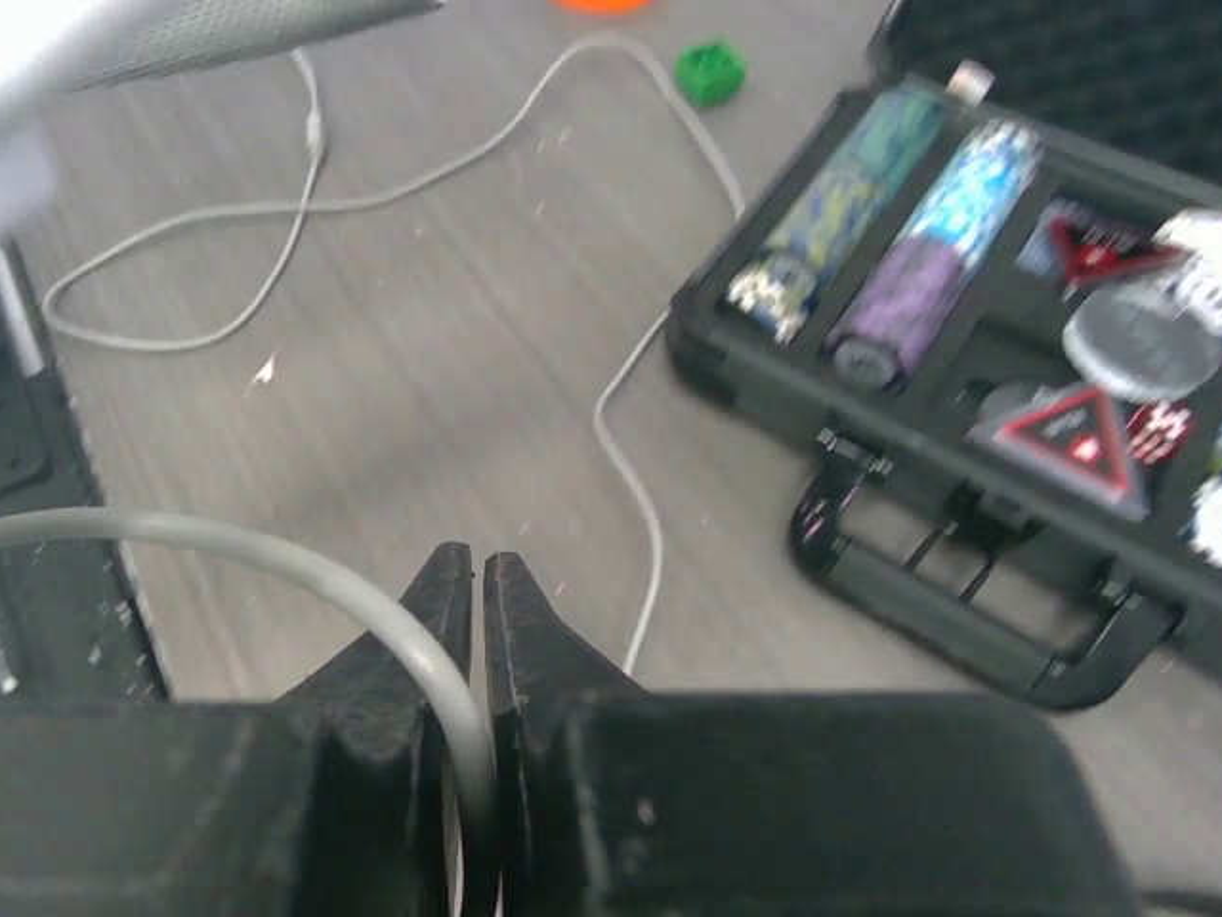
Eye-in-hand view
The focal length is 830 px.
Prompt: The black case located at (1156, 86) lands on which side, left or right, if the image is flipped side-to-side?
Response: Left

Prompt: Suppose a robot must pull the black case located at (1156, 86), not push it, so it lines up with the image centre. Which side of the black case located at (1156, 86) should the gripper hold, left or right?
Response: Left

